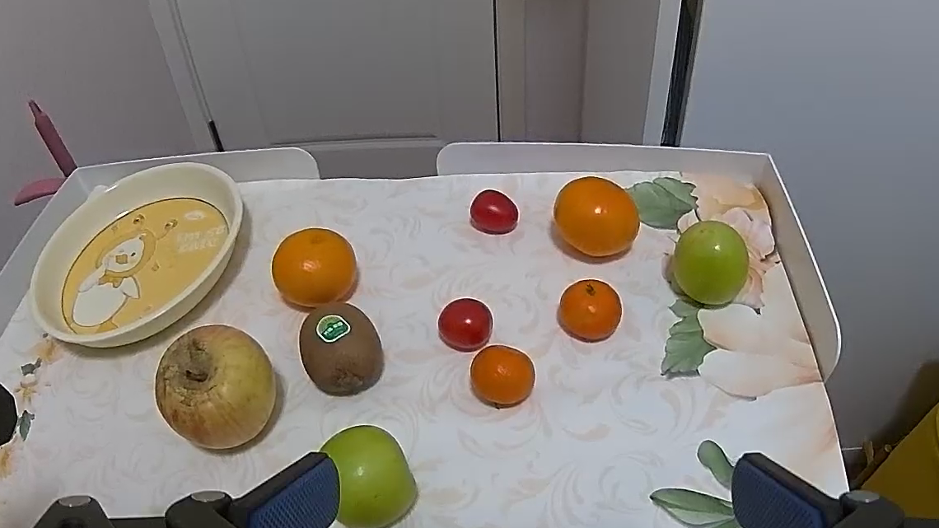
Can you confirm whether the cherry tomato near (465, 322) is narrower than 0.08 meters? (Y/N)
Answer:
Y
For the cherry tomato near (465, 322) to reach the location of the green apple near (379, 489), what distances along the camera's left/right, up/down and forward/back are needed?
Answer:
left 0.034 meters, down 0.080 meters, back 0.088 meters
